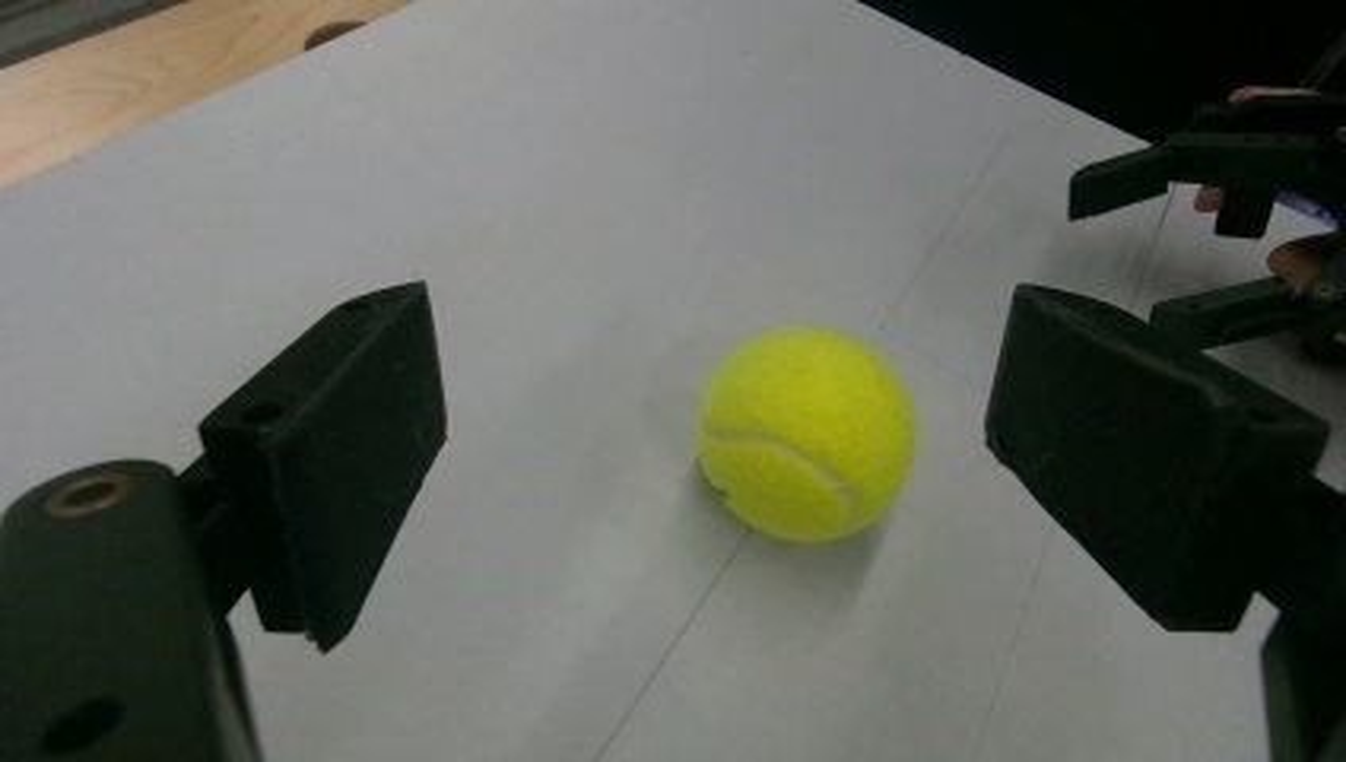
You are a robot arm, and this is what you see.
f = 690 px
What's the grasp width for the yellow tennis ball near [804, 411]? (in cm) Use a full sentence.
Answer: The width of the yellow tennis ball near [804, 411] is 6.3 cm.
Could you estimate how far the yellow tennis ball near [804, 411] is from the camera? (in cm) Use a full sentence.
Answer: The z-distance from the camera to the yellow tennis ball near [804, 411] is 18.9 cm.
